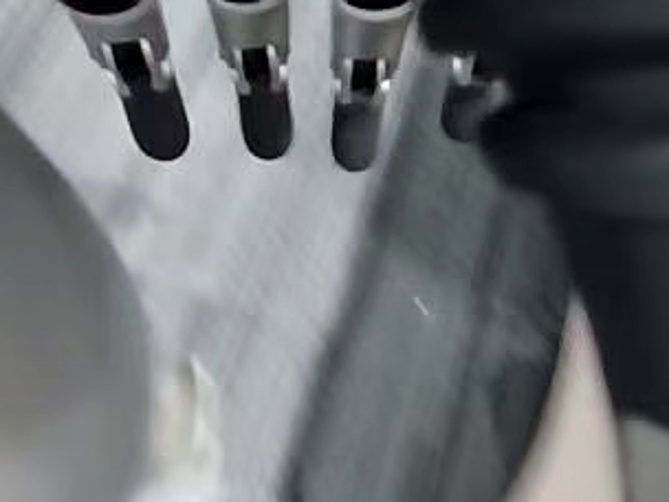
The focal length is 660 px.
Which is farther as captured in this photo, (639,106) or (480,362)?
(480,362)

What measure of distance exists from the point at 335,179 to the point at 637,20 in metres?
0.49

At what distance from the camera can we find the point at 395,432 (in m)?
0.49

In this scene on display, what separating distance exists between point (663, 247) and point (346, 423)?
0.44 m

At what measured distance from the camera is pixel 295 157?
532 millimetres

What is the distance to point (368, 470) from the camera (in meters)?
0.48

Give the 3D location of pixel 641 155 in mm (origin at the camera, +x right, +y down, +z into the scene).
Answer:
(26, -8, 58)

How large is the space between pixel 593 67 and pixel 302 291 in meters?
0.45

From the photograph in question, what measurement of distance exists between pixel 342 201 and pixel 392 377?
143mm

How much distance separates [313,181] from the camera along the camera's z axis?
53.0cm

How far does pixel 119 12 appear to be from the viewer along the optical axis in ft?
0.38

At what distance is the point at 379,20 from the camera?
128mm

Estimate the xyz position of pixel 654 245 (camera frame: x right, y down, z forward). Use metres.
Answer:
(0.029, -0.001, 0.061)

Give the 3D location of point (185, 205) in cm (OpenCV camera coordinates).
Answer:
(-11.1, -3.4, 49.1)

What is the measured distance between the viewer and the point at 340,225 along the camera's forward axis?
1.728ft

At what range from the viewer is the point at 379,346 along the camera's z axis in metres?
0.51

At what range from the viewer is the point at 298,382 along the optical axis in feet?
1.58

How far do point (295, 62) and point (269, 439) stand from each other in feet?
1.01
